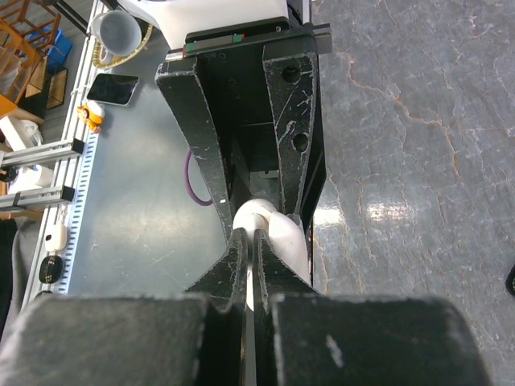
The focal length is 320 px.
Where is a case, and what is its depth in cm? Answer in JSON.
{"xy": [289, 240], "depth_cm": 14.0}
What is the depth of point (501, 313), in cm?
33.3
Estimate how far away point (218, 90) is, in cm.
15.2
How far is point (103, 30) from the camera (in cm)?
62.7
